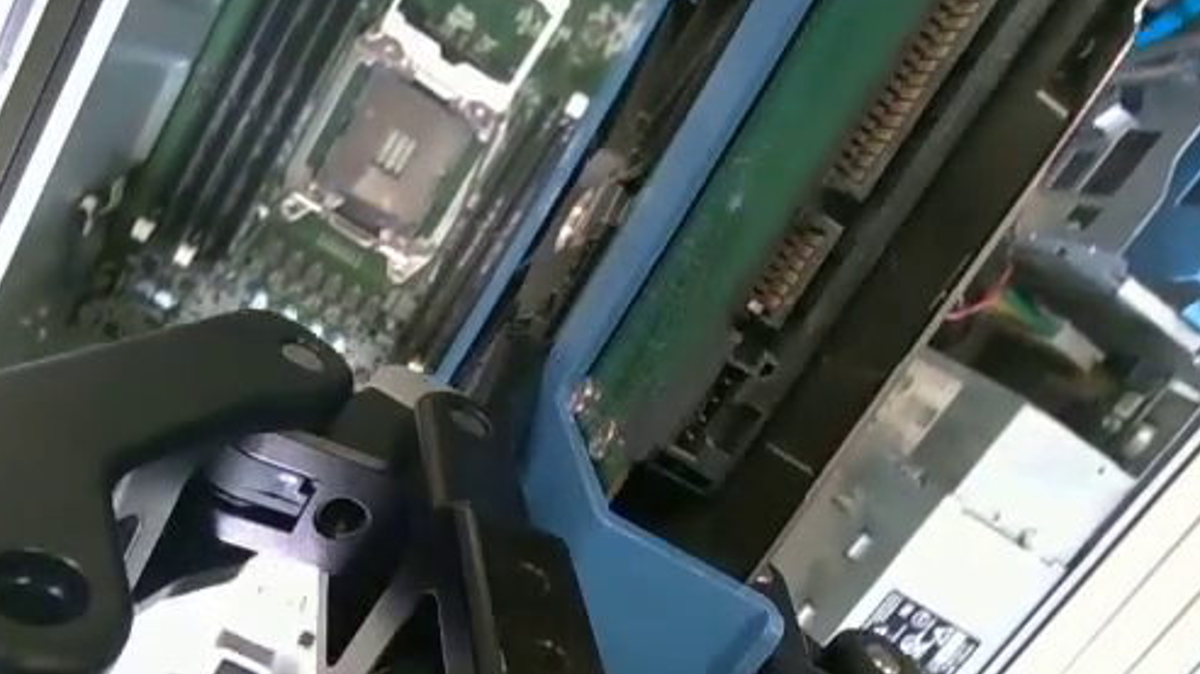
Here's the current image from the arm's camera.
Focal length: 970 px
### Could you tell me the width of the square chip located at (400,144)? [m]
About 0.053 m across.

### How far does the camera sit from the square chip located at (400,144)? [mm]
Maybe 444 mm.

